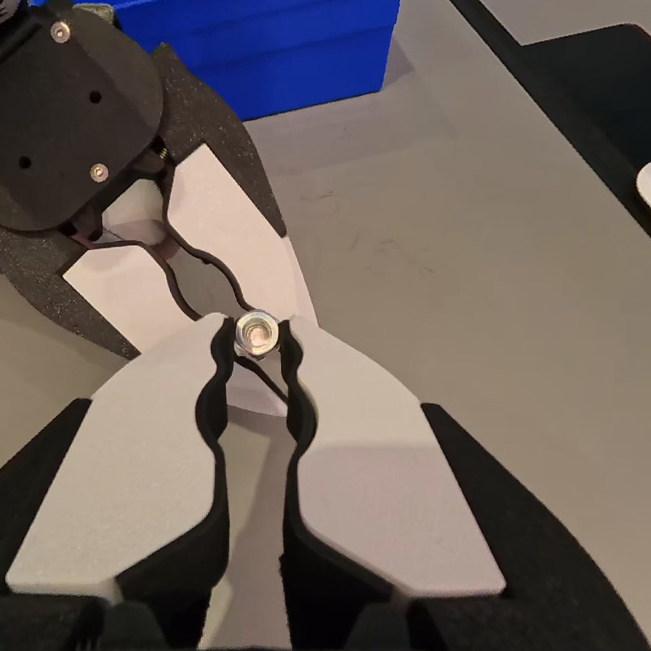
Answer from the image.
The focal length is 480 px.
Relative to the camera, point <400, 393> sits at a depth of 10 centimeters.
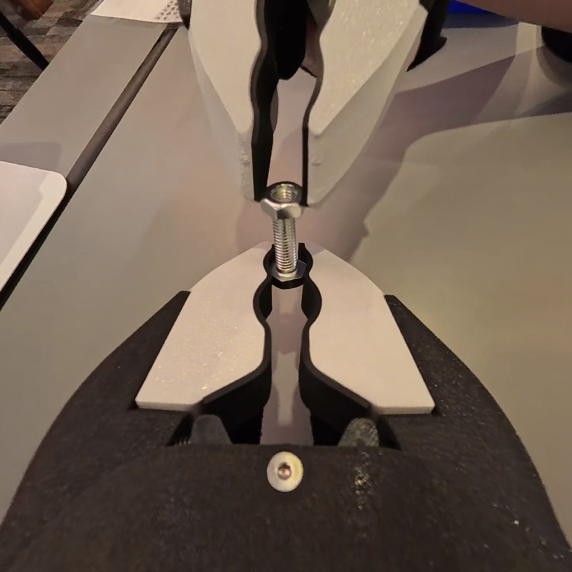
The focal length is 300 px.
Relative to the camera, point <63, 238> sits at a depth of 28 centimeters.
